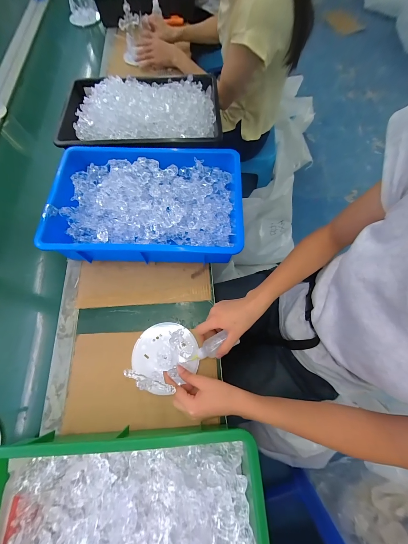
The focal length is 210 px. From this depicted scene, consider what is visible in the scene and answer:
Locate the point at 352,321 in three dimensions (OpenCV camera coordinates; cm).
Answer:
(20.2, 6.8, 28.6)

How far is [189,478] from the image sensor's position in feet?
1.059

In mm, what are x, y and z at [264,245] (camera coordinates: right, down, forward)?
(331, -146, 1153)

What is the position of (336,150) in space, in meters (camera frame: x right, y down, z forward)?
(1.060, -0.969, 1.680)

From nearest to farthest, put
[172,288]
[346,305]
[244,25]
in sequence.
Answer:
[346,305] < [172,288] < [244,25]

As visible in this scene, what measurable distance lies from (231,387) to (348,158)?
6.627 feet

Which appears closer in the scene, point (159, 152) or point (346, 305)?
point (346, 305)

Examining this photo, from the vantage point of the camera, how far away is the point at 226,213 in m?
0.486

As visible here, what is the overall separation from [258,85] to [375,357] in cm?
83.5

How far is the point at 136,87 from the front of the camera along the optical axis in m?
0.532

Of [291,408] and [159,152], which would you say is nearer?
[291,408]

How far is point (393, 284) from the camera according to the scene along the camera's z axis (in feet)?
0.742

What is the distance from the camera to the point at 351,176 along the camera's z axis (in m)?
1.551

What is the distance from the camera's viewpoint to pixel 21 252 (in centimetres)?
96.9

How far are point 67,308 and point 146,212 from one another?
27.1 centimetres

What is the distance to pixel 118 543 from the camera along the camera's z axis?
297mm

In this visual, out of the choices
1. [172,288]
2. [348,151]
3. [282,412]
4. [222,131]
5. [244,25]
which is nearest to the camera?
[282,412]

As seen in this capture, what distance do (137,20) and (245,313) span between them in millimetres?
1076

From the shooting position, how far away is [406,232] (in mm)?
222

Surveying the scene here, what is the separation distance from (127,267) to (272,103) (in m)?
0.806

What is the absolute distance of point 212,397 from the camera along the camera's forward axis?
325mm

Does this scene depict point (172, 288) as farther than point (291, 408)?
Yes

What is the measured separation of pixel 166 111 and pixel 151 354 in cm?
56.6
